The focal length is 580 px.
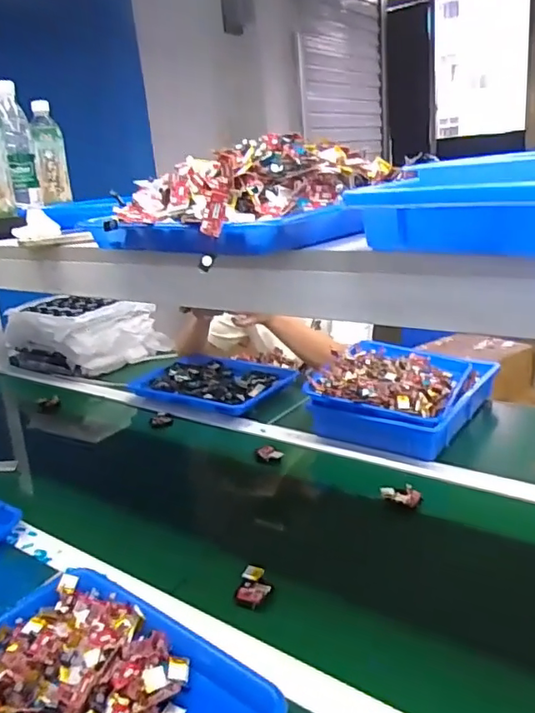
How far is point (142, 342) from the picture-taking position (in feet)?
4.76

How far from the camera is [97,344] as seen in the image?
135.1cm

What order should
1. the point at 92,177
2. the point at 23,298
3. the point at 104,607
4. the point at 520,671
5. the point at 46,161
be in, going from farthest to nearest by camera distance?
the point at 92,177, the point at 23,298, the point at 46,161, the point at 520,671, the point at 104,607

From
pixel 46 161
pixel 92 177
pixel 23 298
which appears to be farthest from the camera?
pixel 92 177

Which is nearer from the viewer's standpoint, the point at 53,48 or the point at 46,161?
the point at 46,161

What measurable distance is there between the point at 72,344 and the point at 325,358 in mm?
602

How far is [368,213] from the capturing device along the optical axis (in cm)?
39.4

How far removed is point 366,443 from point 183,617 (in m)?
0.71

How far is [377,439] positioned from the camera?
95.7 cm

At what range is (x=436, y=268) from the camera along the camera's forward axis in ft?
1.45

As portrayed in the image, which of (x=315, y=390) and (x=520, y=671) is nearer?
(x=520, y=671)

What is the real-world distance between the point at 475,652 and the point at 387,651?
0.369ft

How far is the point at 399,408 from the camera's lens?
93.8 cm

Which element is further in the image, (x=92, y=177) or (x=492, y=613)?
(x=92, y=177)

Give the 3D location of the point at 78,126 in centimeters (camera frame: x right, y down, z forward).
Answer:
(-57.0, -69.6, 168.6)

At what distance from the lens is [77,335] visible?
1321 mm

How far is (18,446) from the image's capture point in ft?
5.31

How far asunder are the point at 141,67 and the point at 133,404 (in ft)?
5.16

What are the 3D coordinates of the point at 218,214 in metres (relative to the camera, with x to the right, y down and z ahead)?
(-0.034, -0.098, 0.392)

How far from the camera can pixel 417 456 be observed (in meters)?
0.92

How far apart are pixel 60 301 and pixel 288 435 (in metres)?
0.73

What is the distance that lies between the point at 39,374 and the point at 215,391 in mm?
584

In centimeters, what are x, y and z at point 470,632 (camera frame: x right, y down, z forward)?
(25.5, 34.7, 75.7)
